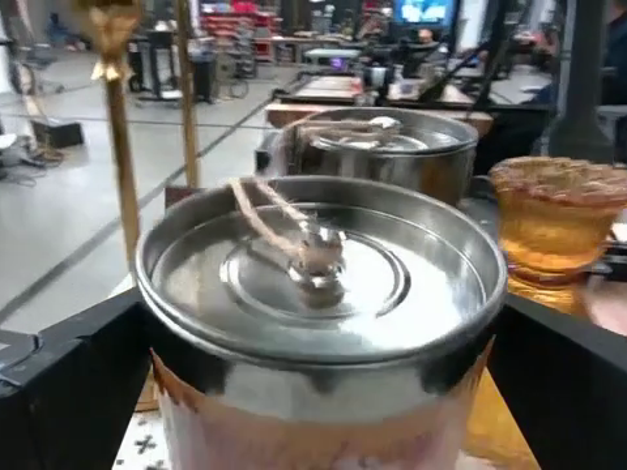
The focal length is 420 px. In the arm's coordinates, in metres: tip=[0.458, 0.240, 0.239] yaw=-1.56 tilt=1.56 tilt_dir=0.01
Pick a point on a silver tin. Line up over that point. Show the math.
Silver tin: at (425, 163)
Spot straight below the gripper: (320, 311)
Gap right in the image ~ 0.045 m
Gap up in the image ~ 0.061 m
Image right, in the arm's axes = (cos(yaw), sin(yaw)) = (cos(-1.56), sin(-1.56)) = (0.011, -1.000)
Image up, in the arm's axes = (-sin(yaw), cos(yaw)) = (1.000, 0.011)
Move = gap right * image right + gap up * image up = 0.045 * (0.011, -1.000) + 0.061 * (1.000, 0.011) = (0.061, -0.044) m
Goal = tip + move = (0.458, 0.240) + (0.061, -0.044) = (0.519, 0.196) m
Length of the move = sqrt(0.061**2 + (-0.044)**2) = 0.075 m
Lined up to begin with (within 0.02 m)? 0.075 >= 0.02, so no
